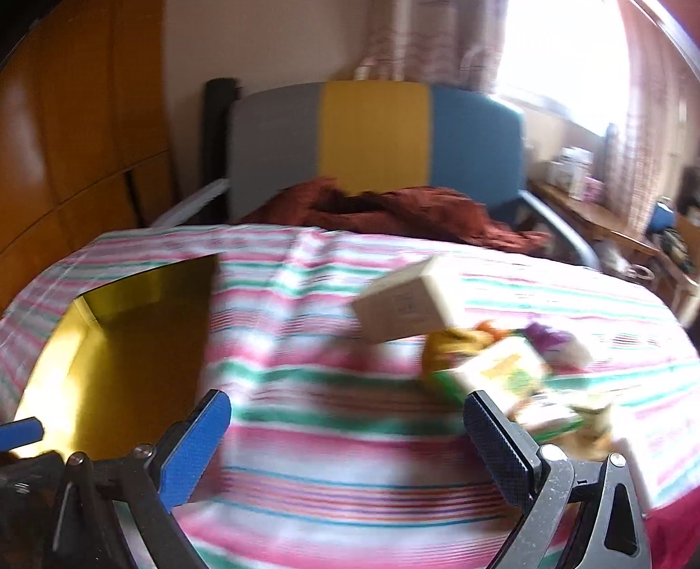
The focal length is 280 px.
Which has the larger depth value, the surface at (x=363, y=201) or the surface at (x=198, y=330)?
Answer:
The surface at (x=363, y=201), I'd say.
Estimate depth: the surface at (x=426, y=349). Measure in millimeters.
Answer:
The depth is 239 mm.
Compare the depth of the surface at (x=398, y=378) and the surface at (x=472, y=234); which is closer to the camera?
Answer:
The surface at (x=398, y=378) is nearer the lens.
Distance from camera: which is greater, the surface at (x=328, y=376) or the surface at (x=270, y=421)?
Answer:
The surface at (x=328, y=376) is more distant.
Straight-line distance, the surface at (x=472, y=234) to the surface at (x=426, y=349)? Measure in millimeters.
Answer:
Somewhere around 415 mm.
Estimate how far the surface at (x=363, y=201) lies from the surface at (x=328, y=376) in the physical scene. Measure in millimeters.
Answer:
Roughly 454 mm.
